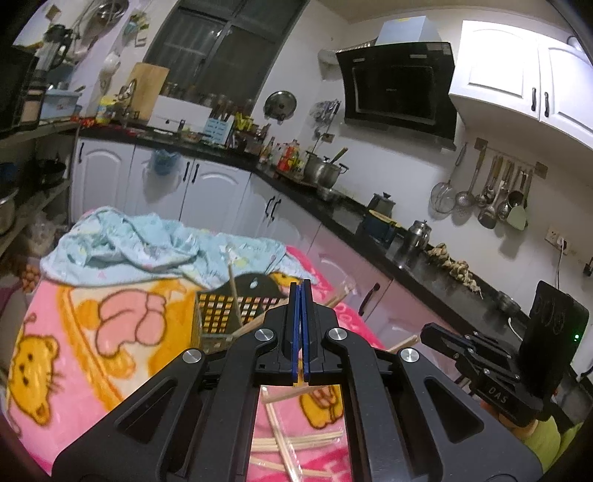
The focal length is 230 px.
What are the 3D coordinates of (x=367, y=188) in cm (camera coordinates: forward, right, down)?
(141.2, 46.0, -30.6)

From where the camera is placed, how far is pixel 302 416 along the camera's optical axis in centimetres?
27.7

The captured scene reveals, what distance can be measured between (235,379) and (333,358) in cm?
3.4

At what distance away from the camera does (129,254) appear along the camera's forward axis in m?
0.41

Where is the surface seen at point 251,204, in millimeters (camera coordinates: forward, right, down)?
(1458, -289, -208)

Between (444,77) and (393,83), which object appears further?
(393,83)

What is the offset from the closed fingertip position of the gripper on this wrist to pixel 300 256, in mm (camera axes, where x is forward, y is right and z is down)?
(714, 14, 41)

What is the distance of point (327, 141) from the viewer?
5.830 feet

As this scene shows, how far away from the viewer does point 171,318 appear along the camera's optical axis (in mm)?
358

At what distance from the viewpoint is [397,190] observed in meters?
1.23

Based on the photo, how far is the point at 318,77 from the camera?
73.85 inches

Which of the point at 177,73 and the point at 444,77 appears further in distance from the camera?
the point at 177,73

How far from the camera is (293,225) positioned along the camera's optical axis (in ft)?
3.49

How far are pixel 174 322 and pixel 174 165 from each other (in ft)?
3.83

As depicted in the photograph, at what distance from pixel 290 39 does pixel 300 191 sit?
5.618ft

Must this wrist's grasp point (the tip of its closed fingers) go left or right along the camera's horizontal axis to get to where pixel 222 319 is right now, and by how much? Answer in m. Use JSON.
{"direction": "left", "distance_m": 0.118}

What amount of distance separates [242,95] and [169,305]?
194.9cm

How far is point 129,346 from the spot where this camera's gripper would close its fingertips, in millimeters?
326

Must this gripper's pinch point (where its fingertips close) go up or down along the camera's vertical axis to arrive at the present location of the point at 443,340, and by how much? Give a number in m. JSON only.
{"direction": "down", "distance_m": 0.052}

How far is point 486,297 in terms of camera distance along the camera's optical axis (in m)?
0.70

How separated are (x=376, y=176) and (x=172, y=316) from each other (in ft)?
4.45

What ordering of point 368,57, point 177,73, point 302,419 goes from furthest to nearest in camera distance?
point 177,73
point 368,57
point 302,419

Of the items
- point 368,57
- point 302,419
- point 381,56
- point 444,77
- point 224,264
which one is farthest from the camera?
point 368,57

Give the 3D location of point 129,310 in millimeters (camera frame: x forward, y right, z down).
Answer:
(318, -304, 136)

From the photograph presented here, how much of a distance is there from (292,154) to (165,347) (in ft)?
5.51

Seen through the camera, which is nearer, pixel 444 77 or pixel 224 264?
pixel 224 264

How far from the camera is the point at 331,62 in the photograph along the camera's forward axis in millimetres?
1720
